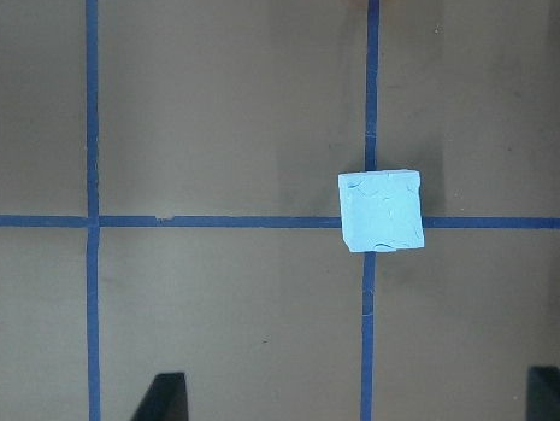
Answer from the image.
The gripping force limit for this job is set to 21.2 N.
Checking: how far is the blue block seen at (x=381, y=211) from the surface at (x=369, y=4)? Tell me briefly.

approx 183 mm

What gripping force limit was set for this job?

The gripping force limit is 21.2 N.

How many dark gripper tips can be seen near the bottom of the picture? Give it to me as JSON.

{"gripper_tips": 2}

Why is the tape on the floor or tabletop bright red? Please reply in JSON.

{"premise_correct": false, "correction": "The tape is blue, not red."}

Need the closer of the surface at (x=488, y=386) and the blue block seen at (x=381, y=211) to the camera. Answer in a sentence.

It's the blue block seen at (x=381, y=211).

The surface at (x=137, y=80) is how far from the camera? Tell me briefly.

About 489 mm.

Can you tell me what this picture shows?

A pale blue, roughly square object sits where two strips of tape cross on a plain greyish-brown surface, with dark gripper tips at the lower edges.

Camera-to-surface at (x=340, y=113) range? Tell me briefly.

Close to 486 mm.

